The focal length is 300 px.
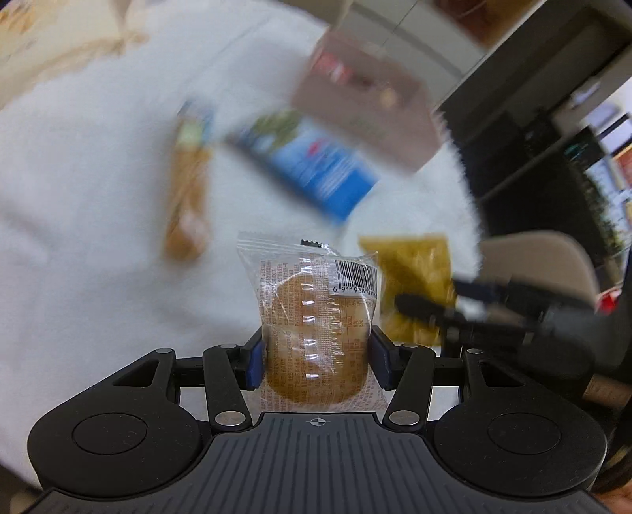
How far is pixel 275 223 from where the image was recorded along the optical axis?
0.809 ft

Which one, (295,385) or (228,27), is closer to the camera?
(295,385)

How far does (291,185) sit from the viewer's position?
26.6cm

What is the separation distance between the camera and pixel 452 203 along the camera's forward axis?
1.317 feet

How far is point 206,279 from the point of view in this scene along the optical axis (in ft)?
0.656

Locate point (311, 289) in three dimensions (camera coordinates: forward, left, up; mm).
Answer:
(127, 2, -13)

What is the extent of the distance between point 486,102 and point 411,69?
185.6 cm

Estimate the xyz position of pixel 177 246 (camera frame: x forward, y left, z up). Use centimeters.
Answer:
(18.5, 9.3, 0.9)

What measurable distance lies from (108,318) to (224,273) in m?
0.091

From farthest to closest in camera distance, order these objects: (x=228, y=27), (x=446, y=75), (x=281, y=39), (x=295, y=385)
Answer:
(x=446, y=75)
(x=281, y=39)
(x=228, y=27)
(x=295, y=385)

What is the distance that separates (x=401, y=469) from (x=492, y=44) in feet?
5.286

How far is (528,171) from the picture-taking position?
174.9 centimetres

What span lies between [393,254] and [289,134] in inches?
6.40

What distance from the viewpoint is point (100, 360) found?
14.4 cm

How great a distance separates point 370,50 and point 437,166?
0.232 metres

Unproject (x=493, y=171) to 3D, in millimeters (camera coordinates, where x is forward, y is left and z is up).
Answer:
(1925, -1378, 692)

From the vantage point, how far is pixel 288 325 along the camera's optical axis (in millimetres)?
122

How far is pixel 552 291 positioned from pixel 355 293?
159 millimetres

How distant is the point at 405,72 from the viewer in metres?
0.429

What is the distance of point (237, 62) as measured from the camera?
0.327 meters

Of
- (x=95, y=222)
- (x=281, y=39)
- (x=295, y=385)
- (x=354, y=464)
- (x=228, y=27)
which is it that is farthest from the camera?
(x=281, y=39)

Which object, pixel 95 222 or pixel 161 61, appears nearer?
pixel 95 222

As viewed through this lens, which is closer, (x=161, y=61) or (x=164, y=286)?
(x=164, y=286)
